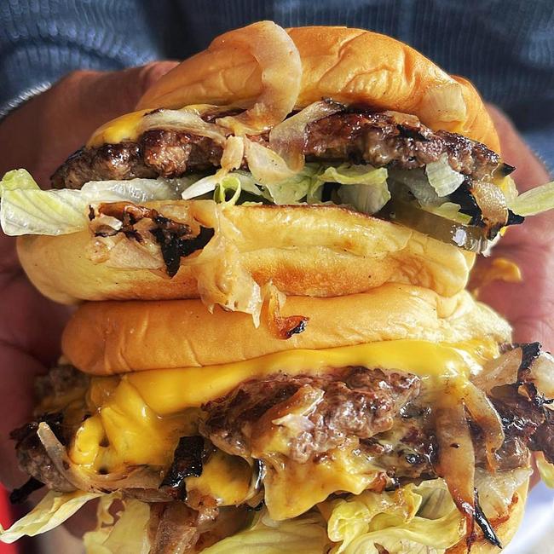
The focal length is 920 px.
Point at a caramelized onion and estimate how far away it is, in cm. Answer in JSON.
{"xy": [457, 459], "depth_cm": 20.2}
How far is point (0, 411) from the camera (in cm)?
28.3
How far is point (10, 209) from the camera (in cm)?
20.2
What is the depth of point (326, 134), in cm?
20.6
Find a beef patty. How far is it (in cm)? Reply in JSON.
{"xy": [318, 145], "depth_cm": 20.7}
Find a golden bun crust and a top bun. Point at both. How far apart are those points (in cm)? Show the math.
Golden bun crust: at (262, 251), depth ≈ 21.1 cm
Top bun: at (331, 78), depth ≈ 20.6 cm
Difference across the image ≈ 4.1 cm
Depth difference = 21.1 − 20.6 = 0.5 cm
Distance = √(difference across the image² + depth difference²) = √(4.1² + 0.5²) = 4.1 cm
